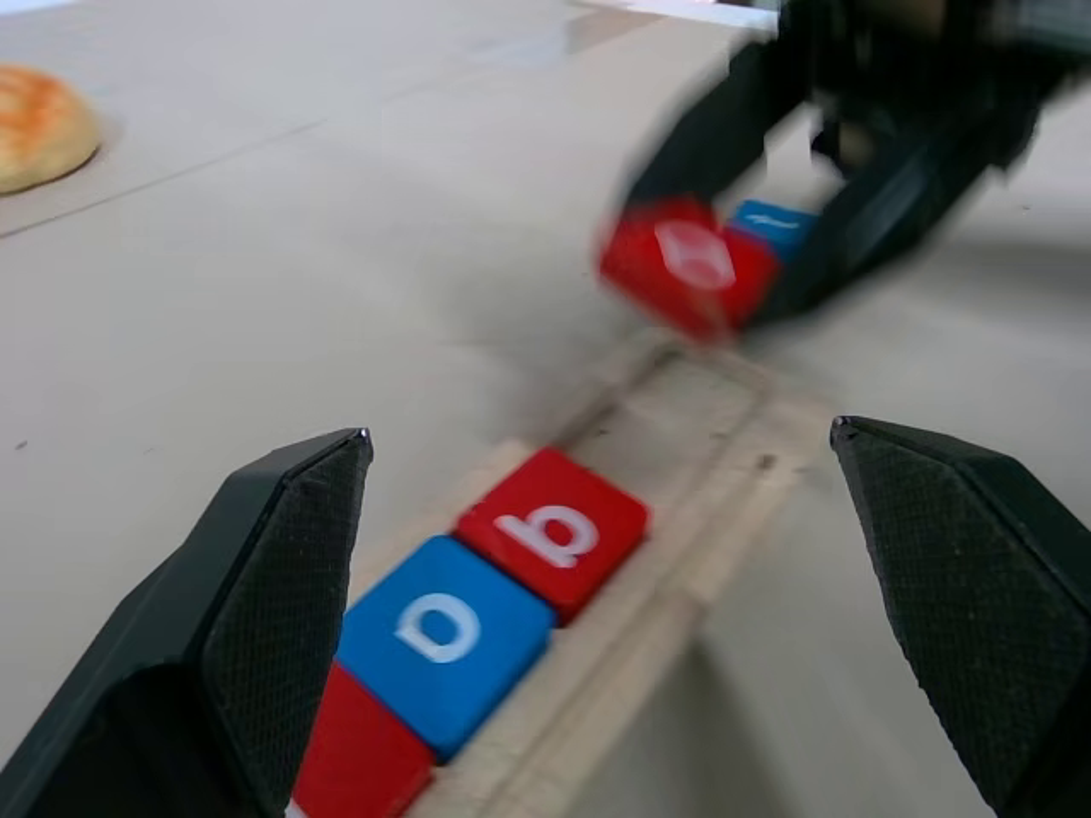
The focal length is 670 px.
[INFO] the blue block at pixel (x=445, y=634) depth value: 12.0cm
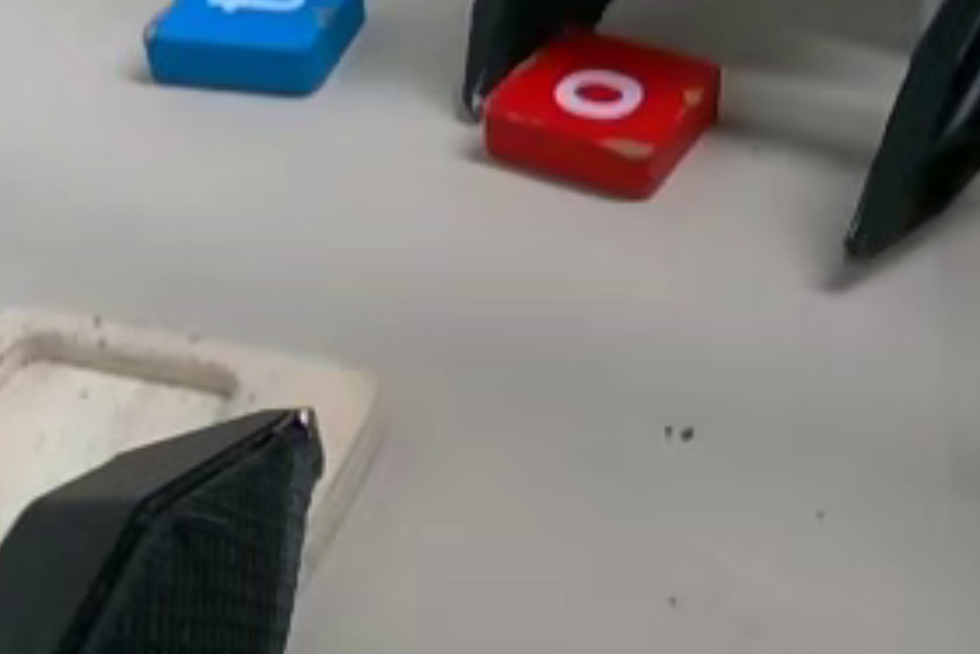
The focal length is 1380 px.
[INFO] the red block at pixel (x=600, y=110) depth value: 23.0cm
